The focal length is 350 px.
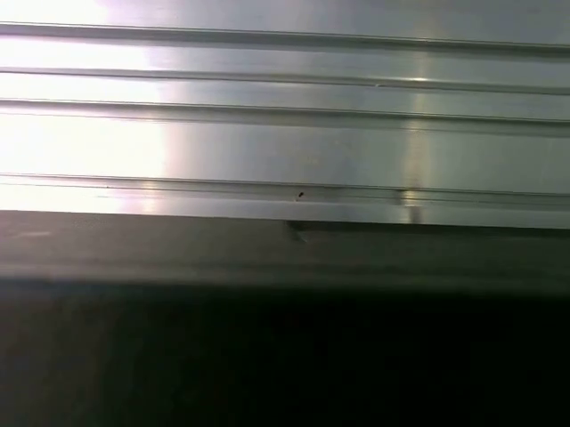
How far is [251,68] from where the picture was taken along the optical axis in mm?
184

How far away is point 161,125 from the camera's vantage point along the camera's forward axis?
0.19m

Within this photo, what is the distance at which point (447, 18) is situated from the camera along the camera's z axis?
0.18 metres

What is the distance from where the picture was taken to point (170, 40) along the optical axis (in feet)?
0.60

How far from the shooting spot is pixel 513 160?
7.67 inches

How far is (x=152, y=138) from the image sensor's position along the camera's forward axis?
19.2 cm

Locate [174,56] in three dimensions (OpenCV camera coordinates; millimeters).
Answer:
(-57, -85, 183)

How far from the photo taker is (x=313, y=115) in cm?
19.0

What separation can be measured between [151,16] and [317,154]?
0.11 m

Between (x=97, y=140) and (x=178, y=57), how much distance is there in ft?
0.21

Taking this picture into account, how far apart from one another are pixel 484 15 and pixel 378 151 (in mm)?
89

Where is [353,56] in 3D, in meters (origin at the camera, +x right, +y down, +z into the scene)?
(0.036, -0.085, 0.185)

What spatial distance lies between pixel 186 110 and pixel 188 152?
0.02m

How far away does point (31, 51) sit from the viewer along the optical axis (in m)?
0.18

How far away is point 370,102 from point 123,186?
14.6 cm

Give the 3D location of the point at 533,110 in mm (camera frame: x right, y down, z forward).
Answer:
(135, -58, 188)

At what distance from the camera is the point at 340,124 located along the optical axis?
19.1 centimetres

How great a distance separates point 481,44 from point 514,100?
3.5cm
